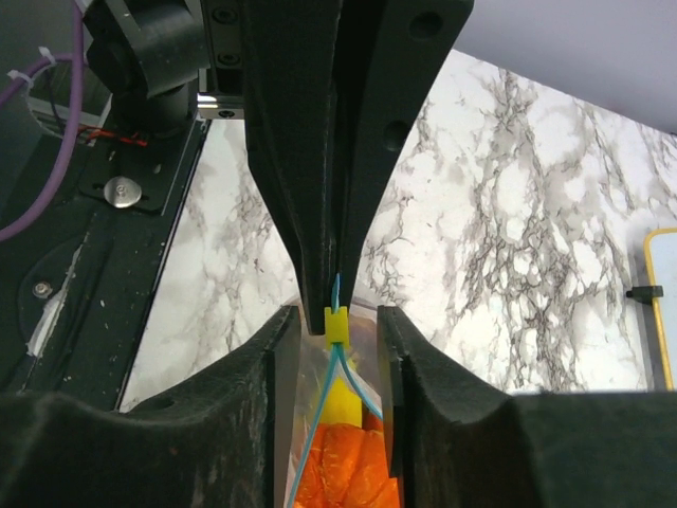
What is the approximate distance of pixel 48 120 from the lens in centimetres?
40.4

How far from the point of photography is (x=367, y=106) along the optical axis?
0.120 metres

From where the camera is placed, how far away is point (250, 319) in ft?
1.292

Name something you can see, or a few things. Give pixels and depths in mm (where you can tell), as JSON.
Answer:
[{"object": "light-blue zipper", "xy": [316, 424]}, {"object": "yellow slider", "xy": [335, 325], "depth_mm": 148}]

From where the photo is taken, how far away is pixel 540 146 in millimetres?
575

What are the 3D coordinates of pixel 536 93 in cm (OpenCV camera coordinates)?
(27.0, -21.8, 61.0)

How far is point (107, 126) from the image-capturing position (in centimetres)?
41.2

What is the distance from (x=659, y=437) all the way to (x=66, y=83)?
0.500m

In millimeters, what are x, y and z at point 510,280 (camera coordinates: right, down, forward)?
(185, 29, 484)

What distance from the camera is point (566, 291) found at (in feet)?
1.641

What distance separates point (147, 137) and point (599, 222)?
519mm

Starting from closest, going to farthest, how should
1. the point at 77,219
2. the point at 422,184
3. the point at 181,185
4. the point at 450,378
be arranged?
the point at 450,378 < the point at 77,219 < the point at 181,185 < the point at 422,184

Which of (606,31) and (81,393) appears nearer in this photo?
(81,393)

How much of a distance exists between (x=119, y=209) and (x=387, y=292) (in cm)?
24.8

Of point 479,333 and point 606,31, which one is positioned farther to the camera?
point 606,31

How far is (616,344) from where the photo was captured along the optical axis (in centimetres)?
49.4

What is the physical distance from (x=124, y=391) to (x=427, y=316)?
26.7 centimetres

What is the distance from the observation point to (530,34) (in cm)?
60.6
